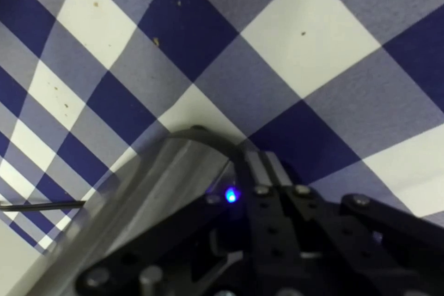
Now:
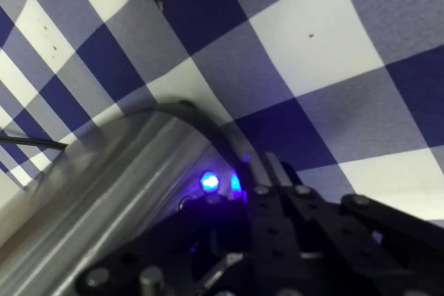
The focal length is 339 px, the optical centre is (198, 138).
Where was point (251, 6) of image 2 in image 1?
[239, 21]
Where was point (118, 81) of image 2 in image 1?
[129, 123]
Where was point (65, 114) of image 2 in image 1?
[83, 169]
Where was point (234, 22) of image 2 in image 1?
[226, 40]
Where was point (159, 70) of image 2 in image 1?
[167, 103]
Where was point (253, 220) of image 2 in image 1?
on the gripper
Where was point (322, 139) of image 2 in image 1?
[338, 136]
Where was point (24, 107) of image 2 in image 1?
[44, 171]
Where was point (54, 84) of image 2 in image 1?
[69, 142]
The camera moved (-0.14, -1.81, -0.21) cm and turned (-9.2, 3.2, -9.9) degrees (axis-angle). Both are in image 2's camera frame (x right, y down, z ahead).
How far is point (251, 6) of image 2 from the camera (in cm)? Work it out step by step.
Same point in image 1: (239, 21)
Lens distortion: small
Without the rotation = (239, 21) rotated by (9.2, -3.2, 9.9) degrees = (248, -35)
Shift in y = -35 - 6 = -41 px
Pixels from centre = -35 - 138 = -173 px
Depth = (focal length * move down - pixels from centre * move ahead) / shift = (339 * (-1.81) - (-173) * (-0.21)) / (-41) = (-613.59 - 36.33) / (-41) = -649.92 / (-41) = 15.9 cm
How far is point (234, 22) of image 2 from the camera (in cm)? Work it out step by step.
Same point in image 1: (226, 40)
Lens distortion: small
Without the rotation = (226, 40) rotated by (9.2, -3.2, 9.9) degrees = (230, -16)
Shift in y = -16 - 22 = -38 px
Pixels from centre = -16 - 138 = -154 px
Depth = (focal length * move down - pixels from centre * move ahead) / shift = (339 * (-1.81) - (-154) * (-0.21)) / (-38) = (-613.59 - 32.34) / (-38) = -645.93 / (-38) = 17.0 cm
